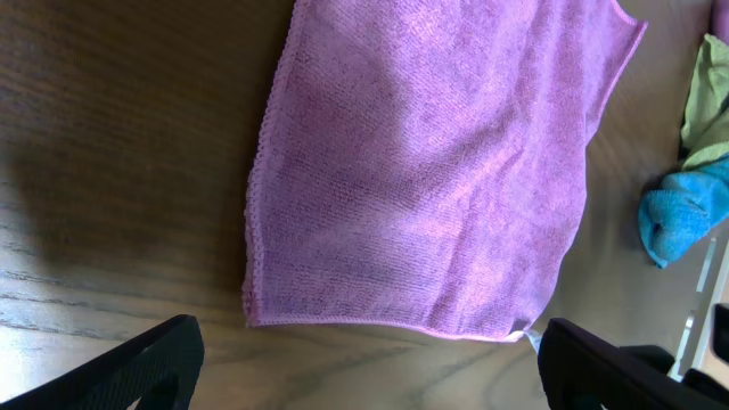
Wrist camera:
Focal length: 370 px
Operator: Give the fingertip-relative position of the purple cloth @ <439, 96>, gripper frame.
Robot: Right 4.0 centimetres; up 3.7 centimetres; forward 13.9 centimetres
